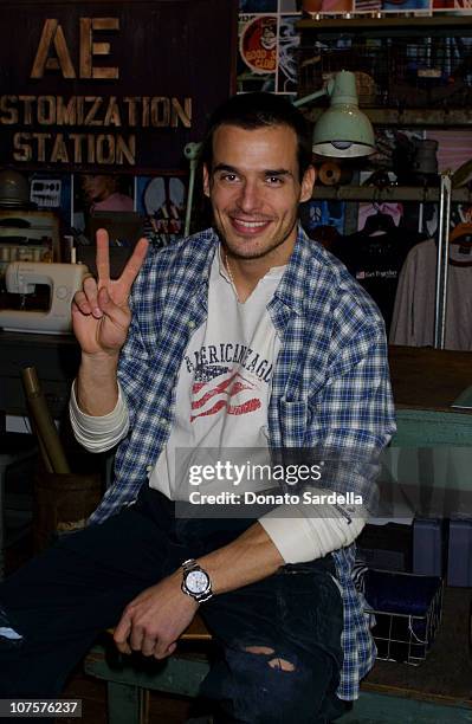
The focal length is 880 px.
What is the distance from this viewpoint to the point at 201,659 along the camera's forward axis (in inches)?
87.9

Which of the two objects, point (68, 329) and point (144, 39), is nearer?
point (68, 329)

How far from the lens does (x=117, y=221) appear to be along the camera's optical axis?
427cm

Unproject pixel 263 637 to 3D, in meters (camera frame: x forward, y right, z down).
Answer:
(1.67, 0.05, 0.52)

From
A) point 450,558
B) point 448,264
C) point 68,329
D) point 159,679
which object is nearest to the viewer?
point 159,679

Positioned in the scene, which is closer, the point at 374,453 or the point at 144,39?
the point at 374,453

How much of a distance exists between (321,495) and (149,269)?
0.76m

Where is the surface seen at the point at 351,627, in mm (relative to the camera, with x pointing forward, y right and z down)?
(1865, 246, 563)

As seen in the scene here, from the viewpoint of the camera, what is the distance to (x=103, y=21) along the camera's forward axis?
511 cm

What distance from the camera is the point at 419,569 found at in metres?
2.96

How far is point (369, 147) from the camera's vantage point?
3445 millimetres

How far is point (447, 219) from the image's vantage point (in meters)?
3.59

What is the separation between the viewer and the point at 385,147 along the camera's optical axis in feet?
16.0

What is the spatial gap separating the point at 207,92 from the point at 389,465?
2334 mm

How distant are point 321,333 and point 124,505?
2.06ft

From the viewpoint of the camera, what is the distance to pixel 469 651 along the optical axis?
2.34m

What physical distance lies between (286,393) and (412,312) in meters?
2.75

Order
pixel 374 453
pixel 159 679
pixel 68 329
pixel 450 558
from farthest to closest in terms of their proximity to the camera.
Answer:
pixel 68 329 → pixel 450 558 → pixel 159 679 → pixel 374 453

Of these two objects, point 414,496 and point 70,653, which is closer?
point 70,653

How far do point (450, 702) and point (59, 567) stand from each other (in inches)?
38.6

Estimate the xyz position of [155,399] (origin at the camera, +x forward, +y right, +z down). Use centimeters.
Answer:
(206, -19, 9)

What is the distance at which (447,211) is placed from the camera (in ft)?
11.8

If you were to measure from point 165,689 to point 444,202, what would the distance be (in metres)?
2.26
